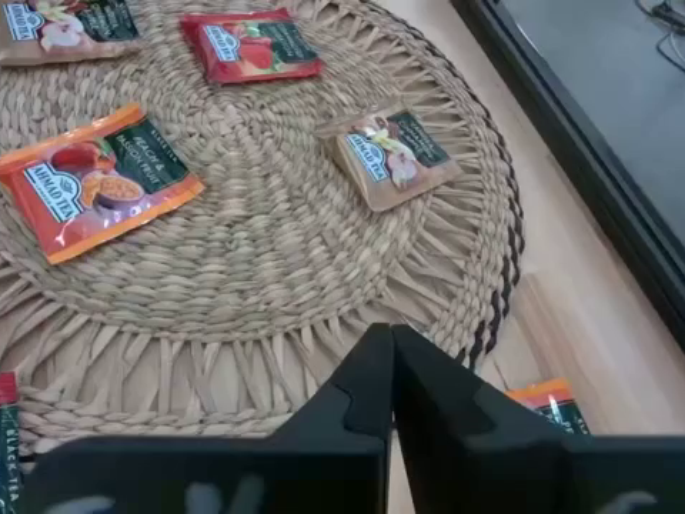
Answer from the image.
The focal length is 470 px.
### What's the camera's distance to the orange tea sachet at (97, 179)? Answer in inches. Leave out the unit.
8.5

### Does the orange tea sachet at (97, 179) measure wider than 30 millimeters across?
Yes.

